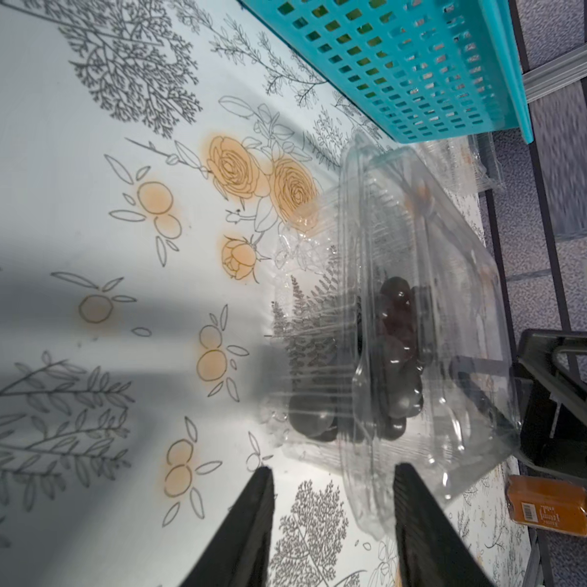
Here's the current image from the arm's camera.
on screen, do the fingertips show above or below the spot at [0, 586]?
above

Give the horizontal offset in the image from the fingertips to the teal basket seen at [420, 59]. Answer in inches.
2.1 inches right

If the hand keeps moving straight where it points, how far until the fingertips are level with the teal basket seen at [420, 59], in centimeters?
17.1 centimeters

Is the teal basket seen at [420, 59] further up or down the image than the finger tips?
up

